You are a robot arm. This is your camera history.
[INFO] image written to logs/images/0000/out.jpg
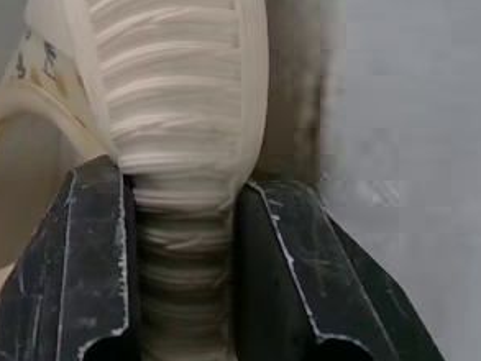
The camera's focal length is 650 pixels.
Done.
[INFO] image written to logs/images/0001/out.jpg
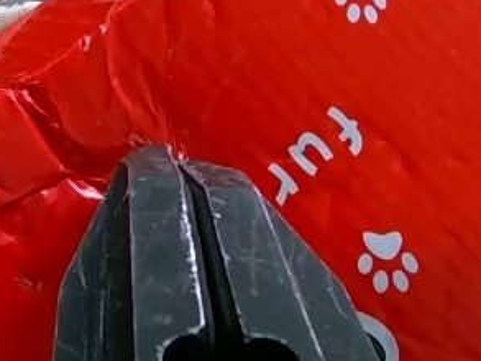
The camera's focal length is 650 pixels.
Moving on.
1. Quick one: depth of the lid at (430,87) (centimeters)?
13.5
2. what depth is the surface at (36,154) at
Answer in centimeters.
10.2
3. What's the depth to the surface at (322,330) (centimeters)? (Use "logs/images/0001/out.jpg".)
6.7
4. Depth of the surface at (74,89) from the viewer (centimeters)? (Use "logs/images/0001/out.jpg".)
10.6
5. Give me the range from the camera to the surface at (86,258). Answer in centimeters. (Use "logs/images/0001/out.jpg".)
8.0
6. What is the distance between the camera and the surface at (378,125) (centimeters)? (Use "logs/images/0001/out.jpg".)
12.9
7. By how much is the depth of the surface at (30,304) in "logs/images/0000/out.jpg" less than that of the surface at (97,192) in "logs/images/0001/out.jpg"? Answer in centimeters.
4.3
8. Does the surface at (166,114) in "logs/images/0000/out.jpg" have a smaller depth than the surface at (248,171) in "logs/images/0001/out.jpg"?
yes
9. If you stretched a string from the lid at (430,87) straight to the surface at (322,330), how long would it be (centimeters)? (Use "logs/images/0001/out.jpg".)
8.1
